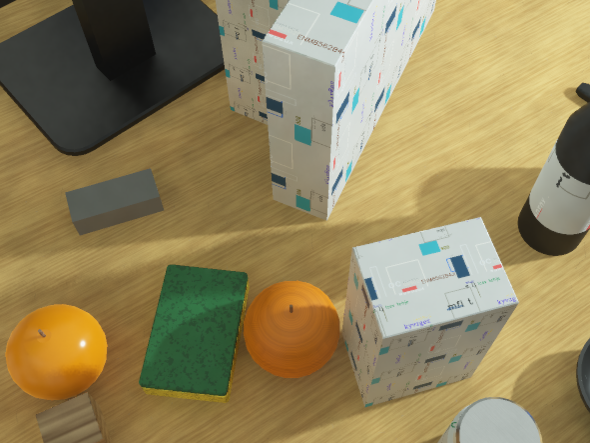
the sponge near column 196, row 334 range from camera: 57.5 centimeters
pixel column 247, row 110 depth estimate: 70.5 centimeters
pixel column 12, row 45 z-depth: 75.0 centimeters
